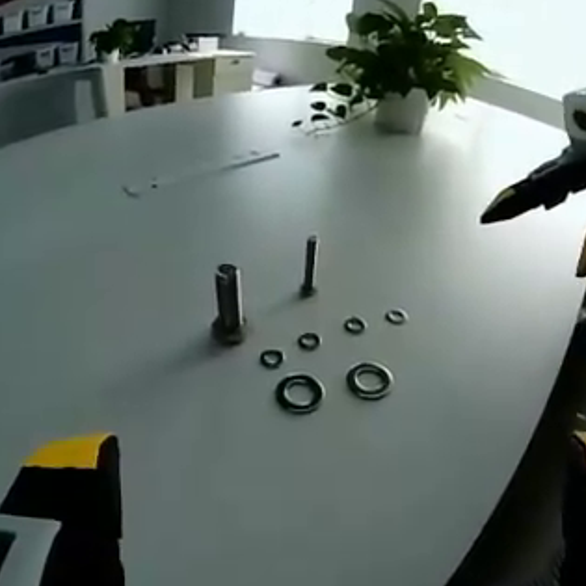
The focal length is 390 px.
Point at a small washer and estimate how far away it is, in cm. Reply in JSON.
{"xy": [291, 382], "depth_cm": 29.4}
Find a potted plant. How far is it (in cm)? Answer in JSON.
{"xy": [406, 66], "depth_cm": 86.2}
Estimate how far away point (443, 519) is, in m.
0.209
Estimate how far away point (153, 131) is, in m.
0.828
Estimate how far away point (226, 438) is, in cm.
24.7
